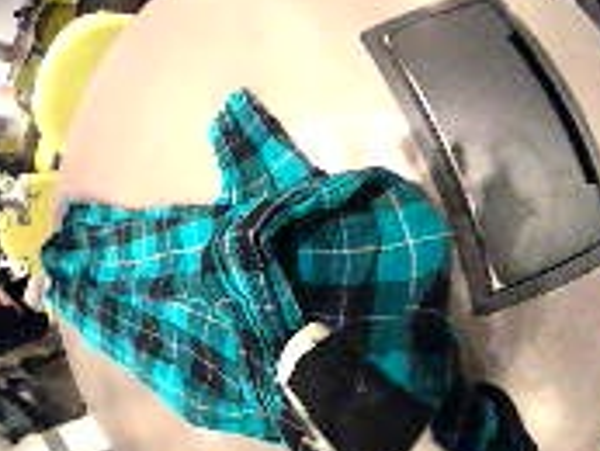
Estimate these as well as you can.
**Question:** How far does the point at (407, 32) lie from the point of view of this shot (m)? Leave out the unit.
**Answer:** 0.172

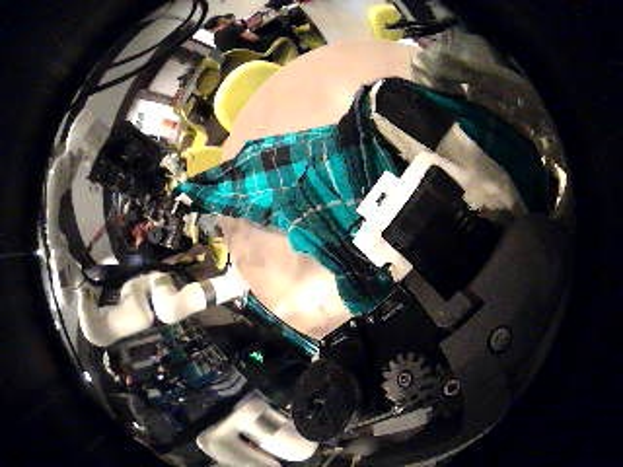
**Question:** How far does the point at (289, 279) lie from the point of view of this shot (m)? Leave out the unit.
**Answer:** 0.346

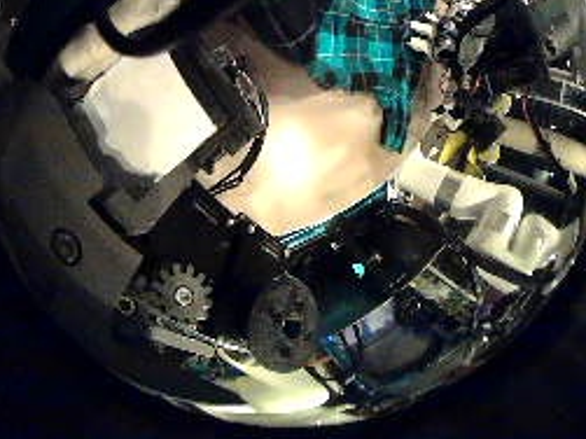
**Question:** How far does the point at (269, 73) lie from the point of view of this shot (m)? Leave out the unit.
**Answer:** 0.119

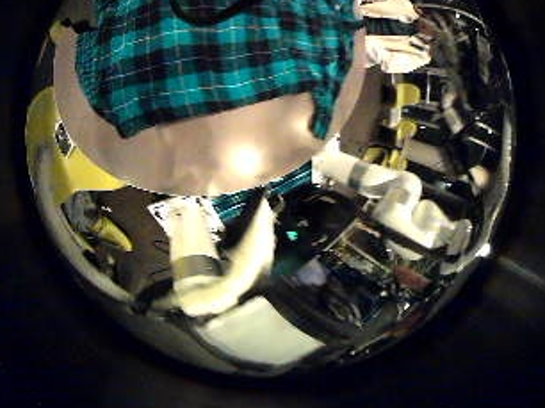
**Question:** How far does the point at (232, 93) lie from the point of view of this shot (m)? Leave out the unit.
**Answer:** 0.134

